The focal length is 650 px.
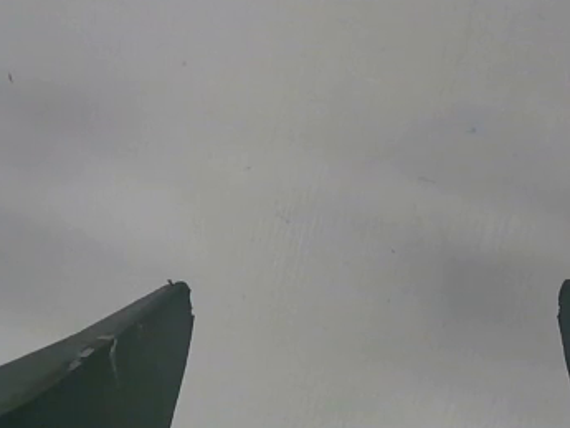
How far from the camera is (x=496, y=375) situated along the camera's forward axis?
1.068 ft

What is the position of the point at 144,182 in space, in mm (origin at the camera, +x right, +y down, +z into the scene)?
(-86, -20, 421)

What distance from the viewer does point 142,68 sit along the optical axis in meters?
0.429

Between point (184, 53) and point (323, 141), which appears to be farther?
point (184, 53)

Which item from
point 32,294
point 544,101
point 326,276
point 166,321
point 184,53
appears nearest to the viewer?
point 166,321

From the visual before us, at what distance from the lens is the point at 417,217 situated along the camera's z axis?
34.9 cm

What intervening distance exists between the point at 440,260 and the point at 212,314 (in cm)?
14.2

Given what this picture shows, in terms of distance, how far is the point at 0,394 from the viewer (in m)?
0.088

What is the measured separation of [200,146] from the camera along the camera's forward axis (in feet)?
1.336

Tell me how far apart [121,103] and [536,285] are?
0.921 ft

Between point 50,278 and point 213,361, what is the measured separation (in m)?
0.129

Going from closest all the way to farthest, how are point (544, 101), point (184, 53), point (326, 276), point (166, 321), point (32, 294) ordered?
point (166, 321) < point (544, 101) < point (326, 276) < point (184, 53) < point (32, 294)

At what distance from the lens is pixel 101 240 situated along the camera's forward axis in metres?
0.431

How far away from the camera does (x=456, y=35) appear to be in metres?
0.349

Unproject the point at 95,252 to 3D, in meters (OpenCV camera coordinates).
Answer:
(-0.119, 0.024, 0.432)

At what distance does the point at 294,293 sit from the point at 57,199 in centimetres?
17.9

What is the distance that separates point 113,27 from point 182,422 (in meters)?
0.255

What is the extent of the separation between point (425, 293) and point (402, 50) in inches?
5.40

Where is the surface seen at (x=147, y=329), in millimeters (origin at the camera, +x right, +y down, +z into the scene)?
(-25, 22, 125)

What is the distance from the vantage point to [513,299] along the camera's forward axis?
0.325 m

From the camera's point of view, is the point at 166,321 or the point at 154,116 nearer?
the point at 166,321

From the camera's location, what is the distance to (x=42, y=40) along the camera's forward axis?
46.3 cm

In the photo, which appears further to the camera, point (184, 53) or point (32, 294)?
point (32, 294)
